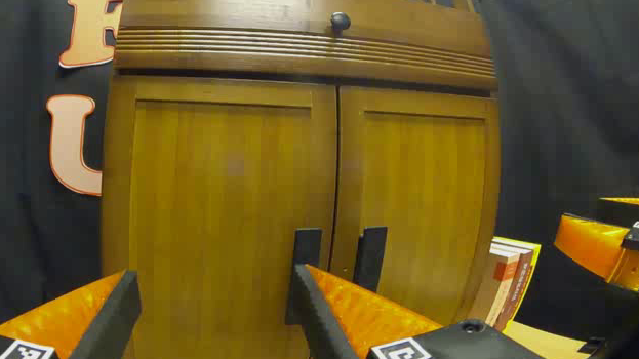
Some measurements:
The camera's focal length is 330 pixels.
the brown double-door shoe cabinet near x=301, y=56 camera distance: 376 millimetres
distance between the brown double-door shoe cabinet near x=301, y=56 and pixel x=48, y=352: 397 millimetres
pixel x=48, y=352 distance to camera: 56 millimetres
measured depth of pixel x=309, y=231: 375 millimetres
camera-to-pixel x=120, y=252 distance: 329 millimetres
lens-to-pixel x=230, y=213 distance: 370 millimetres
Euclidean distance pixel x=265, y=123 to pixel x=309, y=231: 151 millimetres
